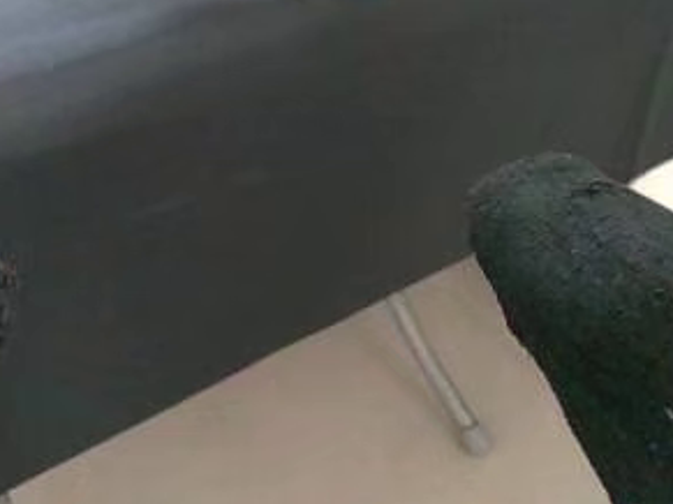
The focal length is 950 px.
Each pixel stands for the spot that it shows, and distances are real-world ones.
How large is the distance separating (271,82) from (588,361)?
0.451ft

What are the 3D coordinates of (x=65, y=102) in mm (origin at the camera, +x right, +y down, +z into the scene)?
(-57, -31, 190)

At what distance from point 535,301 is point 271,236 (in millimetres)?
146

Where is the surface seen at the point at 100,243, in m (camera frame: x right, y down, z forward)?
(-0.053, -0.001, 0.206)

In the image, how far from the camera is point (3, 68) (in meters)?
0.191

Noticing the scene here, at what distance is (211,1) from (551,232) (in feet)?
0.458

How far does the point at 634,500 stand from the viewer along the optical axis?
8.4 cm

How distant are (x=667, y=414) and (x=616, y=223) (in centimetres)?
1.8

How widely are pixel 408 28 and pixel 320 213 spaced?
0.051 metres

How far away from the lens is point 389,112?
23.3 centimetres

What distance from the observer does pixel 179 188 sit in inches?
8.26

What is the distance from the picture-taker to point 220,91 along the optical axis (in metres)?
0.204

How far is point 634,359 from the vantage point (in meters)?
0.079

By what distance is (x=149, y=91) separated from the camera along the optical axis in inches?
7.74

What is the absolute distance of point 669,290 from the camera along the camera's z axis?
76mm

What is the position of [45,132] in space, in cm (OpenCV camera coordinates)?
(-6.0, -2.4, 18.8)

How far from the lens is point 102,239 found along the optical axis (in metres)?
0.206
